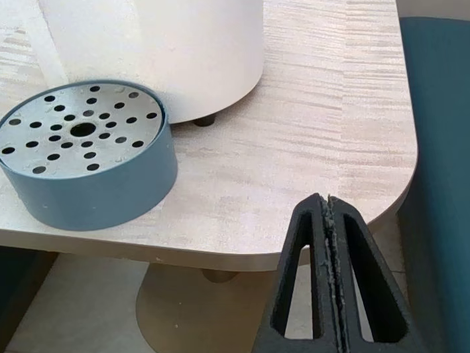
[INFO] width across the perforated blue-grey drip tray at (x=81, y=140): 0.11 meters
